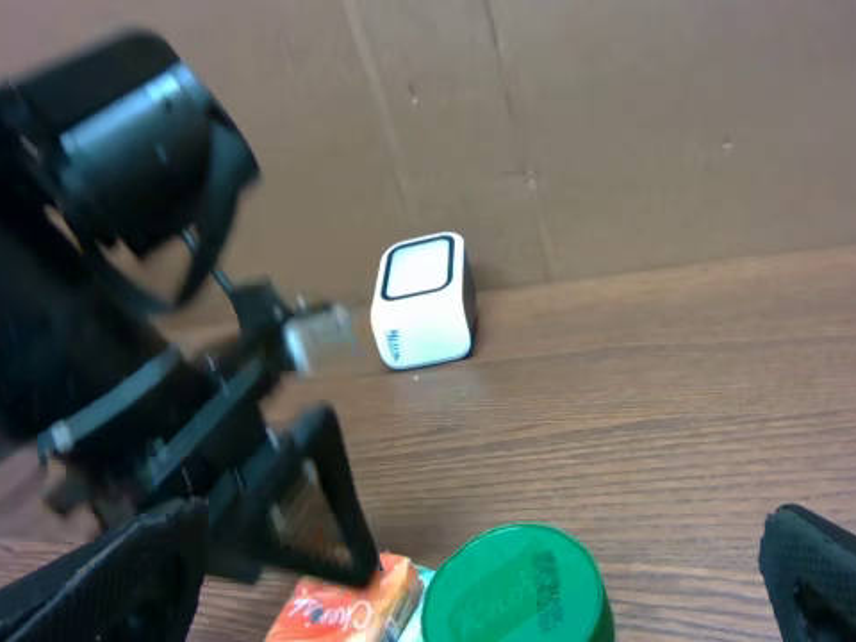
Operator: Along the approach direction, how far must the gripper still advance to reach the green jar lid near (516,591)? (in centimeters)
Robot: 7.3
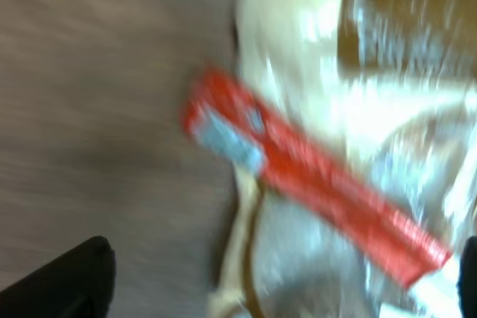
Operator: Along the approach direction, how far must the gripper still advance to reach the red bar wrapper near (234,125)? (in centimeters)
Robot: 9.0
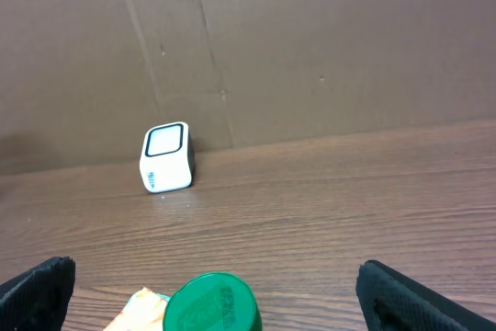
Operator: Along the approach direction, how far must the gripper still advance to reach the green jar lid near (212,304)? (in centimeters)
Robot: 7.4
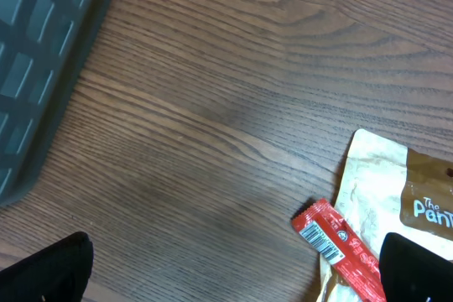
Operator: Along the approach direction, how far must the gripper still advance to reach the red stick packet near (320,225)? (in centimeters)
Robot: 9.0
